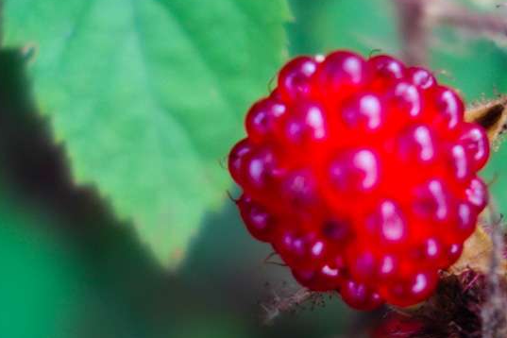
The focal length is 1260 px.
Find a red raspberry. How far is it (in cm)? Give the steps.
Position in the image: (361, 177)
Edge pixels: (278, 76), (442, 267)
Size in the image = sqrt((442 - 278)**2 + (267 - 76)**2) = 252 px
True size ~ 1.3 cm
Depth = focal length * true size / size in the image = 1260 * 1.3 / 252 = 6.5 cm
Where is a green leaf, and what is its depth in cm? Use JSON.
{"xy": [149, 28], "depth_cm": 8.3}
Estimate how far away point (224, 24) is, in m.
0.08
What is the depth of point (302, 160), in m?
0.07
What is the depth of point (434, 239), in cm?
6.7
